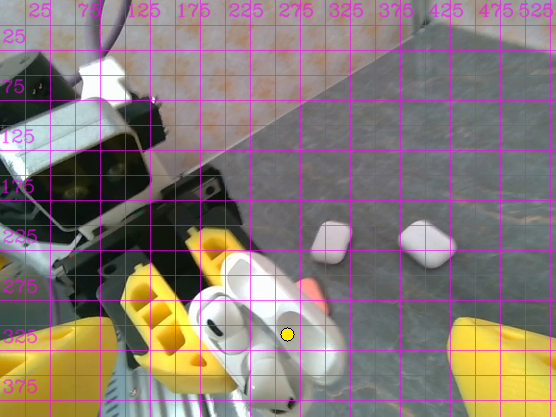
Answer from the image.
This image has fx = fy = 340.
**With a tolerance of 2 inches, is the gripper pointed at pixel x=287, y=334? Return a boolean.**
True

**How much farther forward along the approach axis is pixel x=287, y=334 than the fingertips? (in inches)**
0.9 inches

